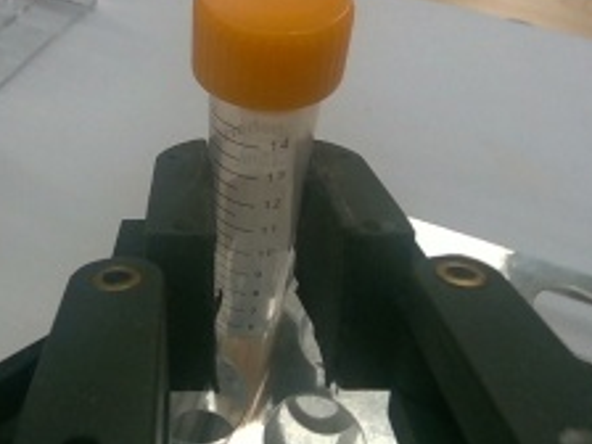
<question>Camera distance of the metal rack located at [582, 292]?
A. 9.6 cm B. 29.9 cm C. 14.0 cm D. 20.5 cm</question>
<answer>C</answer>
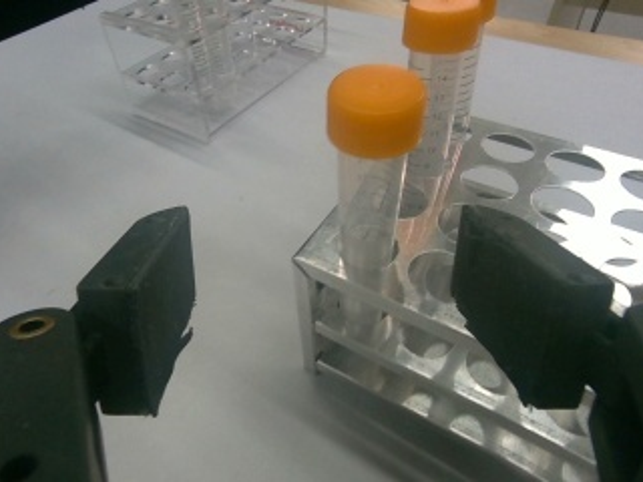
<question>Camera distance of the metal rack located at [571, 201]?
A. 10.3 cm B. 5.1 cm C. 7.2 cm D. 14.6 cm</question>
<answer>D</answer>
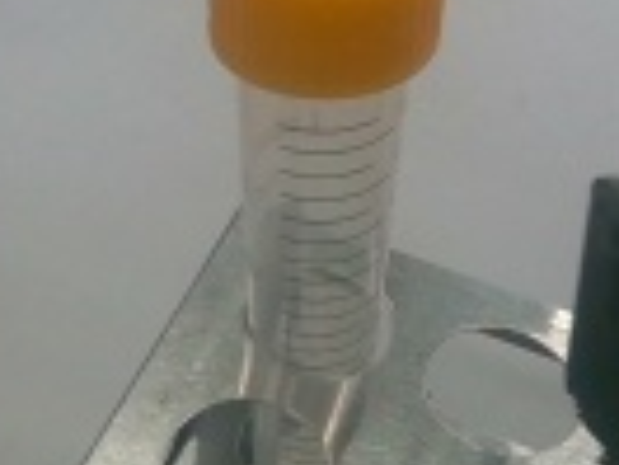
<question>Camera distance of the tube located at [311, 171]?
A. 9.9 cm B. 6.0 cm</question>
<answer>A</answer>
